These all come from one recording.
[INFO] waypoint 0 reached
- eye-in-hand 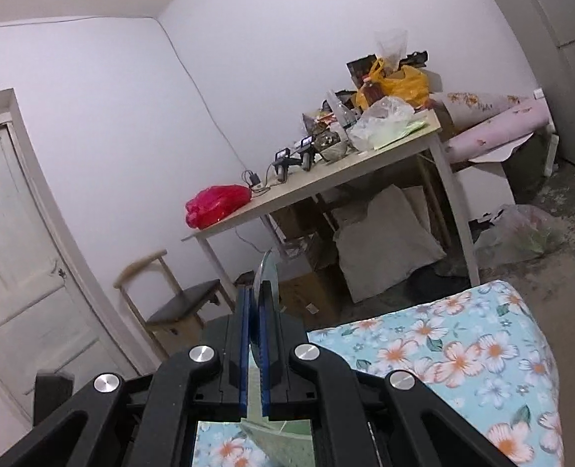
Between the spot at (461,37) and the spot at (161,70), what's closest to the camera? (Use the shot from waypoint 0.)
the spot at (461,37)
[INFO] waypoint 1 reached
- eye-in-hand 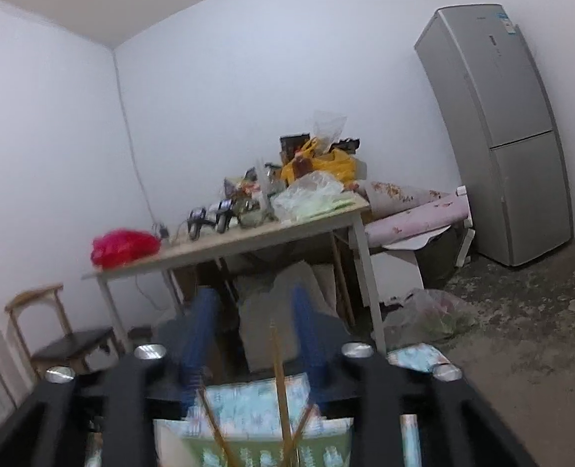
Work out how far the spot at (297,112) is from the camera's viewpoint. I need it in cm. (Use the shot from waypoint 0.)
224 centimeters
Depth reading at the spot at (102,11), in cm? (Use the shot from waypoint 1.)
175 centimeters
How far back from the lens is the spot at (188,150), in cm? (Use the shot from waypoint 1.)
233 centimeters
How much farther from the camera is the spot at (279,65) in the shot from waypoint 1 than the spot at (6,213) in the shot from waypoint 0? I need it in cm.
88 centimeters
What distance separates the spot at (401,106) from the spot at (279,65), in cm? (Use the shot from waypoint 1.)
98 centimeters
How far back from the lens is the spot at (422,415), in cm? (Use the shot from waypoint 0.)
6 centimeters
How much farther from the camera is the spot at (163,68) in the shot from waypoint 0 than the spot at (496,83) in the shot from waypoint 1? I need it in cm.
93 centimeters
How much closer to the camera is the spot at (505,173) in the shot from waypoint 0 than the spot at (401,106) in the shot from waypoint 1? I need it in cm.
61 centimeters
